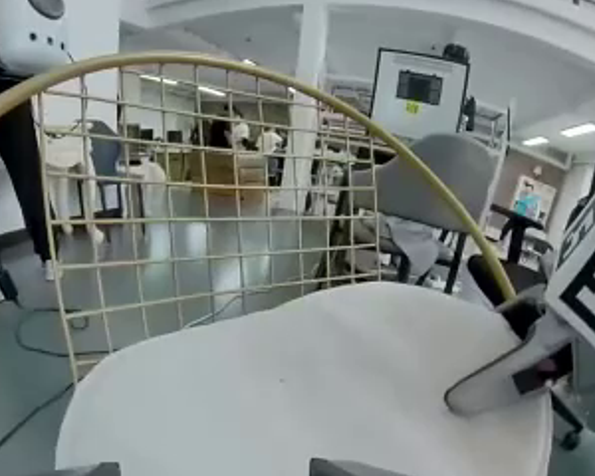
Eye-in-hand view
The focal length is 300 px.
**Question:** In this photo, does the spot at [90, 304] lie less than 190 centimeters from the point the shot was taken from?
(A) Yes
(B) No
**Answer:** (A) Yes

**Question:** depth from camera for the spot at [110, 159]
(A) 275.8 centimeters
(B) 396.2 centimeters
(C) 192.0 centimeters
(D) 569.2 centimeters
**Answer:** (C) 192.0 centimeters

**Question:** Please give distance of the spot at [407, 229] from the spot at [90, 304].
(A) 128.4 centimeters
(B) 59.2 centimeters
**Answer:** (A) 128.4 centimeters

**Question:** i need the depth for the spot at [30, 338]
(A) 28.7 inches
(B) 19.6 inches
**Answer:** (A) 28.7 inches

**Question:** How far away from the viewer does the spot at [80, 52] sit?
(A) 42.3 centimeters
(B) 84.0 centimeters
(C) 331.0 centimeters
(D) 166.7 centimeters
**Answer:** (D) 166.7 centimeters

